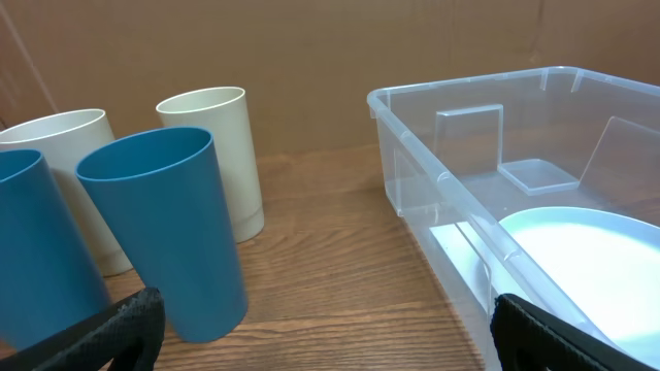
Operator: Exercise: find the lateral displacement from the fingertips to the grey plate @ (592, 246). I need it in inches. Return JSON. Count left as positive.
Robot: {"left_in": -9.6}
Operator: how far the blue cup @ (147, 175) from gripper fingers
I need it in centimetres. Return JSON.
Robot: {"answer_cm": 15.6}
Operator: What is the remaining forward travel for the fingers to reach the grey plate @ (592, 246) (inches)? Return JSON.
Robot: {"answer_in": 7.2}
